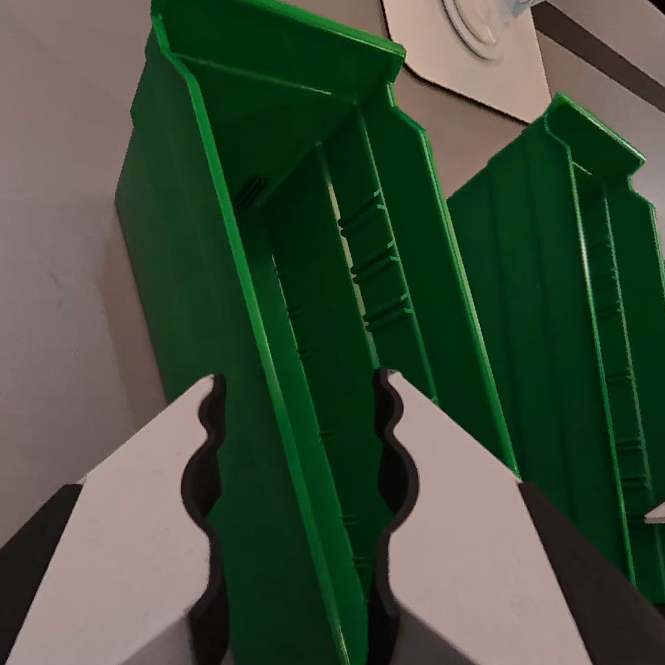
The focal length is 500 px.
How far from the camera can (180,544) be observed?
7.3 cm

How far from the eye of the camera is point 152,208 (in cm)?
19.7

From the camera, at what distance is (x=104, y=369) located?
21.0 centimetres

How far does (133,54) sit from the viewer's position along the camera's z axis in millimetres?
275

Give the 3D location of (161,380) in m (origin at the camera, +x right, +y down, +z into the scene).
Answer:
(-0.078, 0.023, 0.224)

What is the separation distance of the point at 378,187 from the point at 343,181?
0.070ft

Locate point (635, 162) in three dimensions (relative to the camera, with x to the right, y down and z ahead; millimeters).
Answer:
(196, -104, 369)

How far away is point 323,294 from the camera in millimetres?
257

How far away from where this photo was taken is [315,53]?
20.8 cm

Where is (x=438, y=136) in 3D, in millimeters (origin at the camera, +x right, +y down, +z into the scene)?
(79, -143, 428)

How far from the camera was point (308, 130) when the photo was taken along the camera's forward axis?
24.3cm

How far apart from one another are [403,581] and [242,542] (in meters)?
0.11

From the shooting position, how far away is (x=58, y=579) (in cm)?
6.6

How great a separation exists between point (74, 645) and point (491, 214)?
1.086 feet

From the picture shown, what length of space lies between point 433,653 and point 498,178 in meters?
0.32

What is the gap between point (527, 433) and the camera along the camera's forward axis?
293 mm

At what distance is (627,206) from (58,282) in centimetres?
35.1
